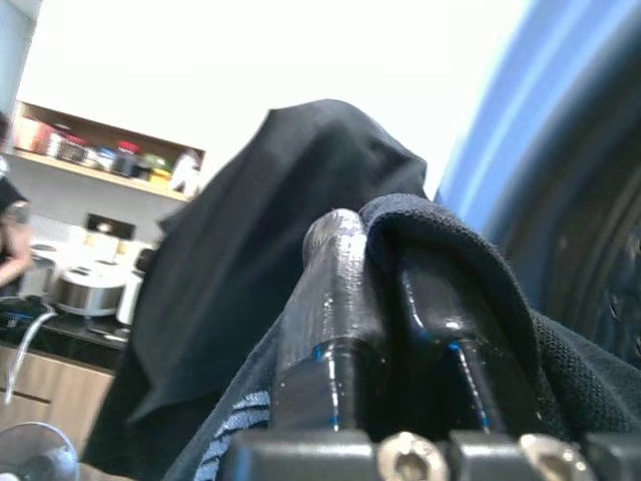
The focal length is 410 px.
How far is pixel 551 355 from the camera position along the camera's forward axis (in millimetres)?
71

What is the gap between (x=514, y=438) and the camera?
2.55 inches

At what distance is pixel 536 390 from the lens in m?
0.066

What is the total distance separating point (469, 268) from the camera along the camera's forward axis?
63mm

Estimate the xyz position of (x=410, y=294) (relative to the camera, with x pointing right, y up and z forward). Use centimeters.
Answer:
(1.3, -0.8, 5.9)

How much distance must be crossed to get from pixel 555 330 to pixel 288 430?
0.050 m

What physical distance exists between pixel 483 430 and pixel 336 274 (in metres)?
0.035

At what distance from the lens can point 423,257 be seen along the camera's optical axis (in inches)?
2.49

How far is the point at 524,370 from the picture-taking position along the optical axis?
6.5 cm

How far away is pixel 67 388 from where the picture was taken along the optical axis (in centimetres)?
105.8

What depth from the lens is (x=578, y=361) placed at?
0.232ft

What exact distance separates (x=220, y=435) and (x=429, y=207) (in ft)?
0.174

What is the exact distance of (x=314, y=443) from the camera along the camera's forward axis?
0.188 feet

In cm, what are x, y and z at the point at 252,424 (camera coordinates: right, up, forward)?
(-1.1, -3.2, 6.9)

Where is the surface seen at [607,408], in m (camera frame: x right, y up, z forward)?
(0.047, -0.028, 0.067)

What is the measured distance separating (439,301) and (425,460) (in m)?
0.024

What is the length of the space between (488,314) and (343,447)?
0.093 feet
